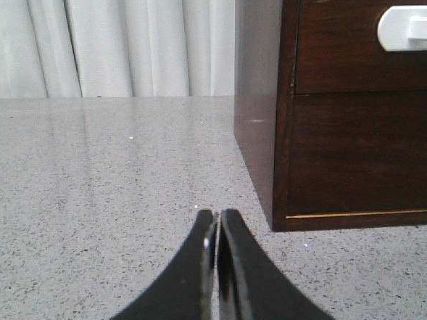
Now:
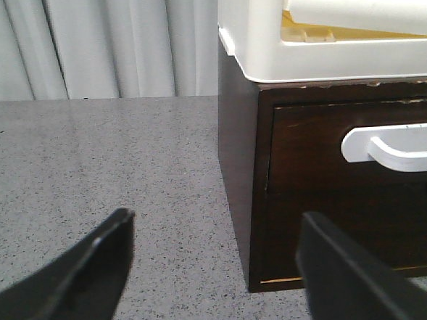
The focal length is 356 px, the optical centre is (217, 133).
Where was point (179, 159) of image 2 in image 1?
[192, 136]
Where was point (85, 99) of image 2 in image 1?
[99, 97]
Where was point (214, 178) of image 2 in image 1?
[230, 149]
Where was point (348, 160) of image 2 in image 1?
[386, 48]
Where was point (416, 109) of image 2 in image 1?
out of view
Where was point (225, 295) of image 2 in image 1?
hidden
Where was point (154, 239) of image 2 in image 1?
[164, 190]
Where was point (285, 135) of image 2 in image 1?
[314, 13]
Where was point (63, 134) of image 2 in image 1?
[73, 119]
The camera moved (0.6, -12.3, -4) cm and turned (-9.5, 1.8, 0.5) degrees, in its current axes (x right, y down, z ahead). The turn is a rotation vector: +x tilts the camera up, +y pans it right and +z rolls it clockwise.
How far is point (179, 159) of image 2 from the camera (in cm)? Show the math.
Match in image 1: (192, 136)
Lens distortion: small
With the camera's turn undone = (192, 136) rotated by (9.5, -1.8, -0.5) degrees = (180, 77)
Shift in y = 77 - 159 = -82 px
Pixels from centre = 77 - 133 = -56 px
Depth = (focal length · move down - pixels from centre · move ahead) / shift = (356 · (-12.3) - (-56) · (-4)) / (-82) = (-4378.8 - 224) / (-82) = -4602.8 / (-82) = 56.1 cm
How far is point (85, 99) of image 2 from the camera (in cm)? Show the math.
Match in image 1: (99, 97)
Lens distortion: small
With the camera's turn undone = (99, 97) rotated by (9.5, -1.8, -0.5) degrees = (82, 36)
Shift in y = 36 - 99 = -63 px
Pixels from centre = 36 - 133 = -97 px
Depth = (focal length · move down - pixels from centre · move ahead) / shift = (356 · (-12.3) - (-97) · (-4)) / (-63) = (-4378.8 - 388) / (-63) = -4766.8 / (-63) = 75.7 cm
